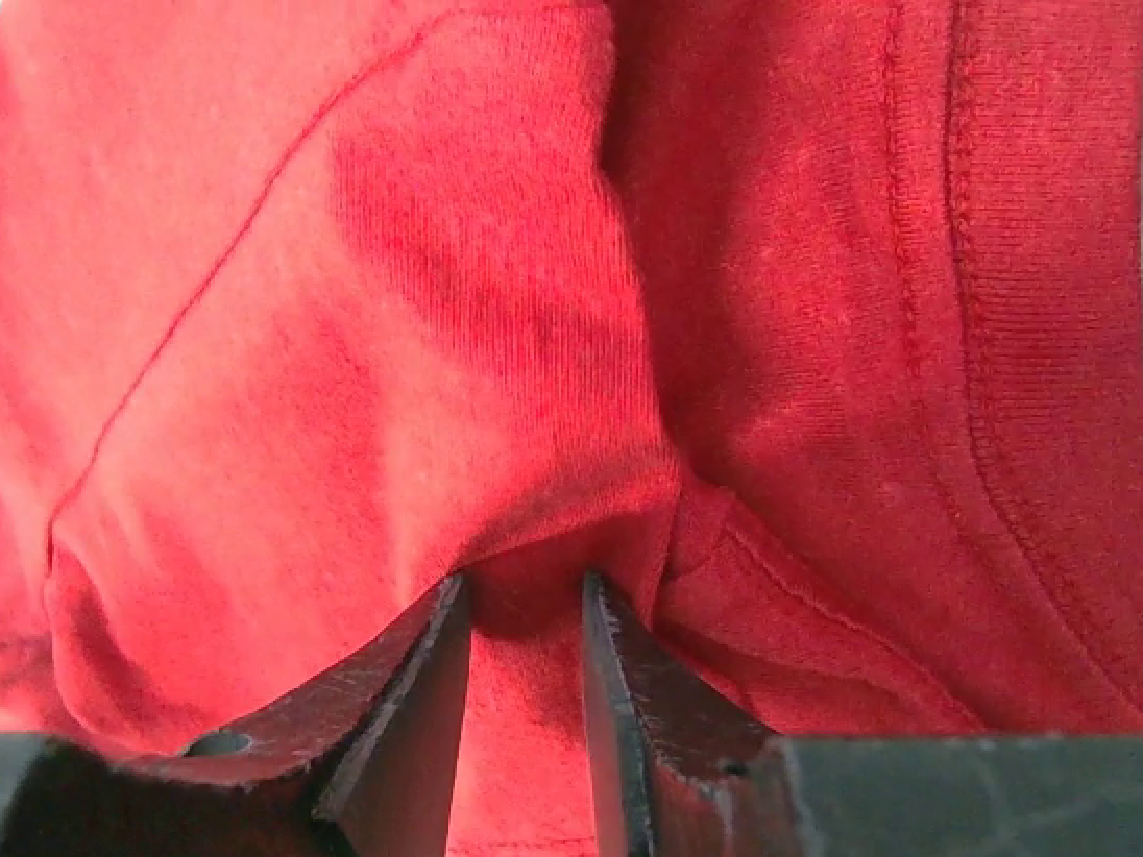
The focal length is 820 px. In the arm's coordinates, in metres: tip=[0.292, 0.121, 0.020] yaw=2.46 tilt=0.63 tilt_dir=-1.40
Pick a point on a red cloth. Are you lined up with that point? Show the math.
Red cloth: pixel (282, 313)
Where the gripper would land if lowered straight down: (523, 597)
Gap right in the image ≈ -0.040 m
Gap up in the image ≈ 0.050 m
Image right, in the arm's axes = (cos(yaw), sin(yaw)) = (cos(2.46), sin(2.46)) = (-0.777, 0.630)
Image up, in the arm's axes = (-sin(yaw), cos(yaw)) = (-0.630, -0.777)
Move = gap right × image right + gap up × image up = -0.040 × (-0.777, 0.630) + 0.050 × (-0.630, -0.777) = (0.000, -0.064) m
Goal = tip + move = (0.292, 0.121) + (0.000, -0.064) = (0.292, 0.057) m
Distance to move = √(0.000² + (-0.064)²) = 0.064 m
Lined up (within 0.02 m)? 0.064 ≥ 0.02, so no
